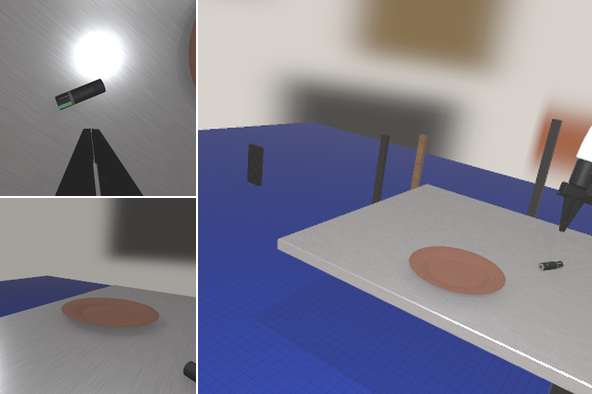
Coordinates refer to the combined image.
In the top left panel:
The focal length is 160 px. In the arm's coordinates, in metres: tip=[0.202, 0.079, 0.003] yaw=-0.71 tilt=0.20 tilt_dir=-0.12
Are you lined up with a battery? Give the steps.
Battery: at (80, 94)
Where the gripper would land: (76, 102)
Gap right in the image ≈ 0.005 m
Gap up in the image ≈ 0.012 m
Image right, in the arm's axes = (cos(yaw), sin(yaw)) = (cos(-0.71), sin(-0.71)) = (0.758, -0.652)
Image up, in the arm's axes = (-sin(yaw), cos(yaw)) = (0.652, 0.758)
Move = gap right × image right + gap up × image up = 0.005 × (0.758, -0.652) + 0.012 × (0.652, 0.758) = (0.012, 0.006) m
Target = tip + move = (0.202, 0.079) + (0.012, 0.006) = (0.214, 0.085) m
Distance to move = √(0.012² + 0.006²) = 0.013 m
Lined up (within 0.02 m)? 0.013 < 0.02, so yes
